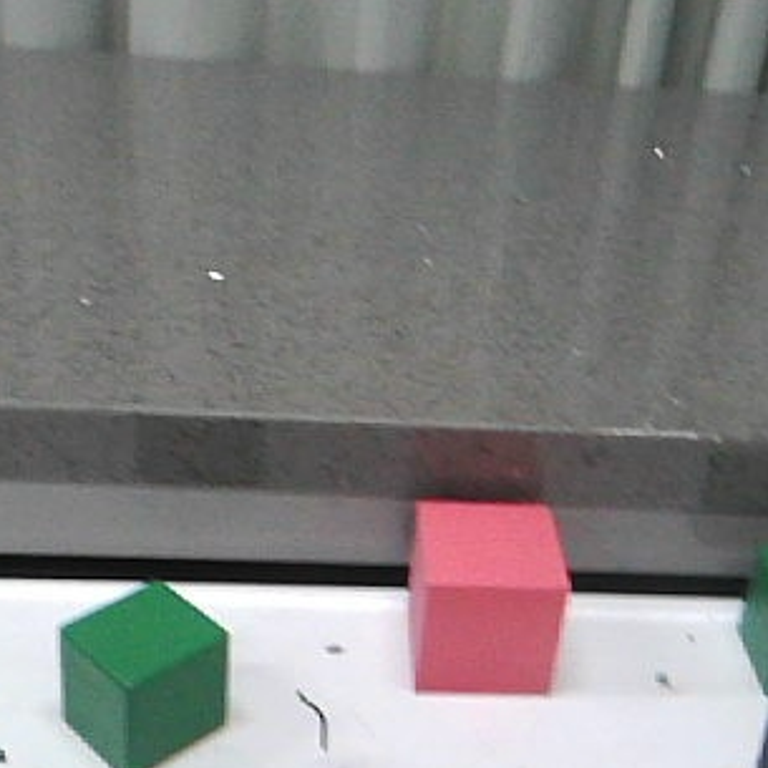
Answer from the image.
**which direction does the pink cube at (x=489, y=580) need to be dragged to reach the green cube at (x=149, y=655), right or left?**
Left

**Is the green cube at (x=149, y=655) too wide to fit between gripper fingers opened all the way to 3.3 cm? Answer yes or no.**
Yes

